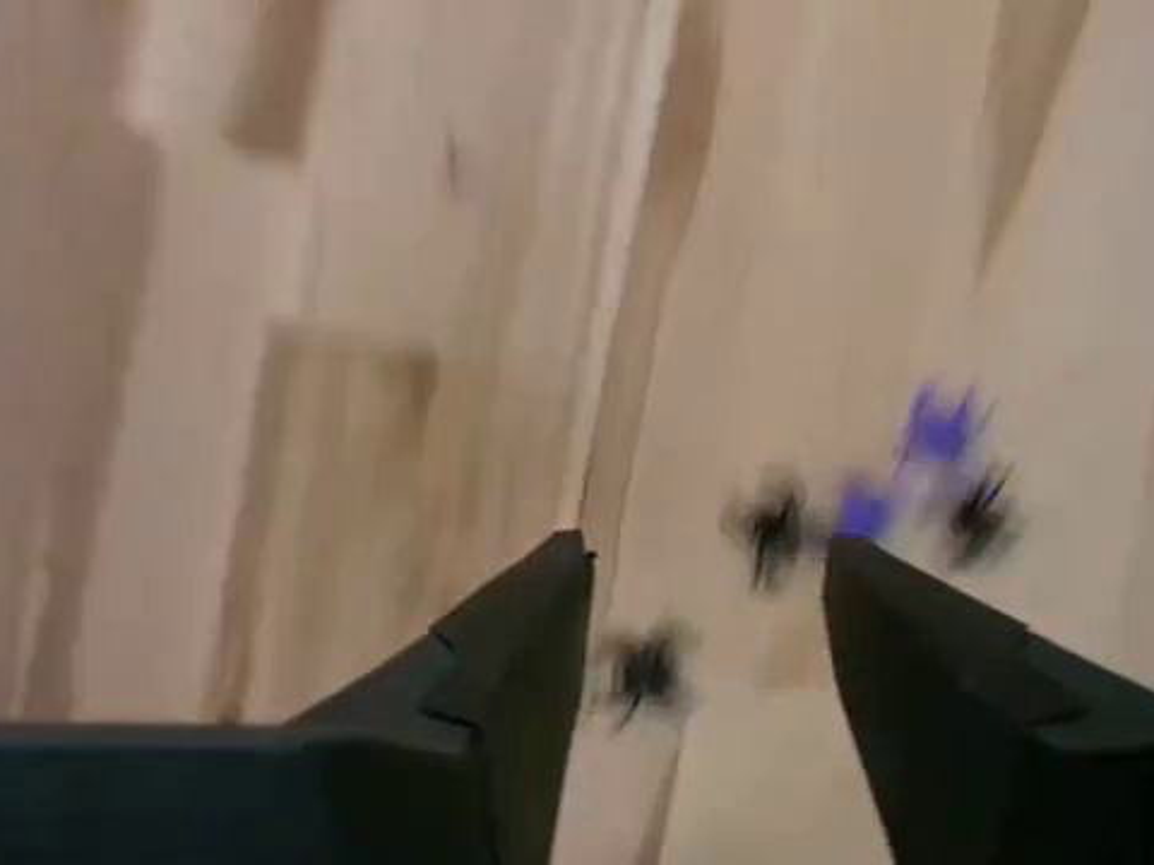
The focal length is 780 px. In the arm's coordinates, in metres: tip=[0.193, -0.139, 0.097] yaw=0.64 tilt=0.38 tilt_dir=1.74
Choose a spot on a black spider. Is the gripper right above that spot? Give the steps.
Black spider: at (984, 512)
Where the gripper would land: (613, 502)
Offset right in the picture ~ 0.114 m
Offset up in the picture ~ -0.005 m
Picture right, in the arm's axes = (cos(yaw), sin(yaw)) = (cos(0.64), sin(0.64)) = (0.802, 0.597)
Picture up, in the arm's axes = (-sin(yaw), cos(yaw)) = (-0.597, 0.802)
Move = offset right * picture right + offset up * picture up = 0.114 * (0.802, 0.597) + (-0.005) * (-0.597, 0.802) = (0.094, 0.064) m
Target = tip + move = (0.193, -0.139) + (0.094, 0.064) = (0.287, -0.075) m
Length of the move = sqrt(0.094**2 + 0.064**2) = 0.114 m
Lined up (within 0.02 m)? 0.114 >= 0.02, so no
